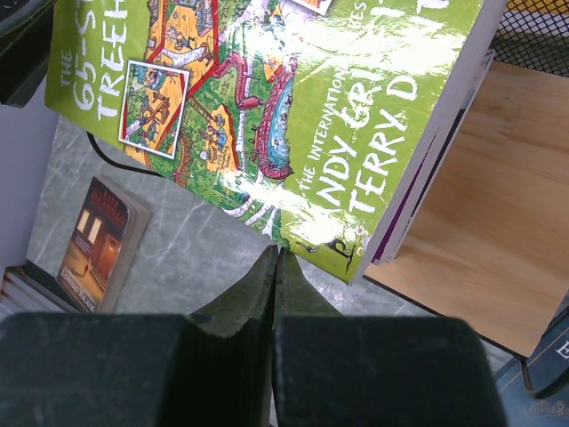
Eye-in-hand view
From the camera's viewpoint, the farther of the spot at (475, 225) and the spot at (262, 271) is the spot at (475, 225).
From the lens, the spot at (102, 269) is about 0.532 m away.
The spot at (67, 288) appears at a camera distance of 0.577 m.
Between the spot at (37, 195) and the spot at (342, 214), the lens is nearest to the spot at (342, 214).
The spot at (37, 195) and the spot at (262, 271) sit about 0.730 m from each other.
Seen from the camera, the spot at (205, 382) lies at a depth of 0.041 m.
